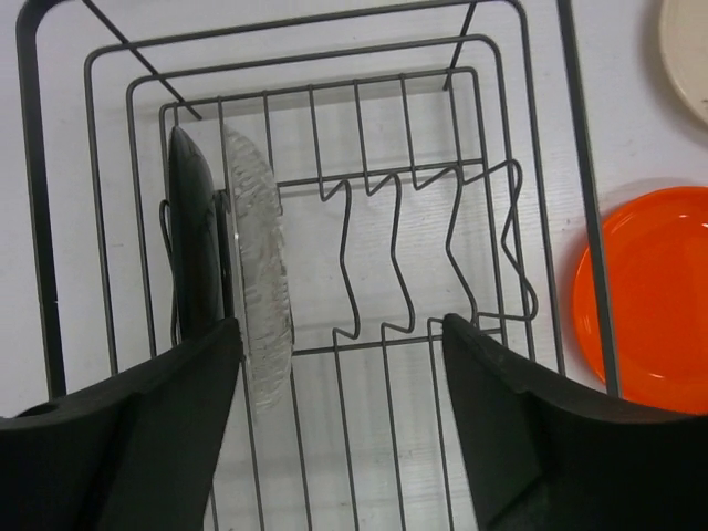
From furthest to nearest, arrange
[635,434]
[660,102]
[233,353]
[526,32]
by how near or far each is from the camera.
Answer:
1. [660,102]
2. [526,32]
3. [233,353]
4. [635,434]

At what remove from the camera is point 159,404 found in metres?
0.089

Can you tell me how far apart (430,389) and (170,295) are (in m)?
0.193

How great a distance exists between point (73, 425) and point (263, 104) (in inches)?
11.10

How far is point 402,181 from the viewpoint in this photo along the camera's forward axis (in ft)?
0.992

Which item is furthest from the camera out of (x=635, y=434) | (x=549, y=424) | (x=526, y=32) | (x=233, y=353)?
(x=526, y=32)

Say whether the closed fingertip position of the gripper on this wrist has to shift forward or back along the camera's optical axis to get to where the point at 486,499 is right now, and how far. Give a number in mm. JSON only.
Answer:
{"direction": "back", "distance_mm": 47}

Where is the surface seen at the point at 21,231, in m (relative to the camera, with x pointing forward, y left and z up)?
(0.313, 0.243, 0.027)

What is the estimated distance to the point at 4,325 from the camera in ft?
1.025

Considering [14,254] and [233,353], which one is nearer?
[233,353]

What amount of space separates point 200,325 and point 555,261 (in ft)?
0.773

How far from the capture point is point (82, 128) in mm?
313

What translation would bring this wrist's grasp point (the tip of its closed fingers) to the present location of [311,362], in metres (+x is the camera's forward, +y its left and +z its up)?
(0.154, 0.026, -0.046)

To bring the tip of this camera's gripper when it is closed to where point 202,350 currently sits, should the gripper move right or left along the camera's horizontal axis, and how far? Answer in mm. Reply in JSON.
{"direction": "left", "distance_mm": 35}

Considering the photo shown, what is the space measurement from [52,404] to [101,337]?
0.862ft

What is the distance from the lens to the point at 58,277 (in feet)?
1.023

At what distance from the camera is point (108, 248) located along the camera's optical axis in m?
0.310

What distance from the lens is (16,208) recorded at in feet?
1.029

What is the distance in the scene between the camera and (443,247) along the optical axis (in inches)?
11.84

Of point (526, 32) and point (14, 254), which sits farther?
point (14, 254)

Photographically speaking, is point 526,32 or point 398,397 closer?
point 526,32

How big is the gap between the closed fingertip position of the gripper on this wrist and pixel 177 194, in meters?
0.084

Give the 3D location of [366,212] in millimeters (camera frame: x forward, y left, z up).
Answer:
(303, -7, 38)

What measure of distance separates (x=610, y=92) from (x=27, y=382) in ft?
1.508

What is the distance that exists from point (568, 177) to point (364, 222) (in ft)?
0.469

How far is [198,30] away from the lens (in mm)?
310

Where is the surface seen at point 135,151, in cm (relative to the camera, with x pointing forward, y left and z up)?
(29.9, 15.2, 8.1)
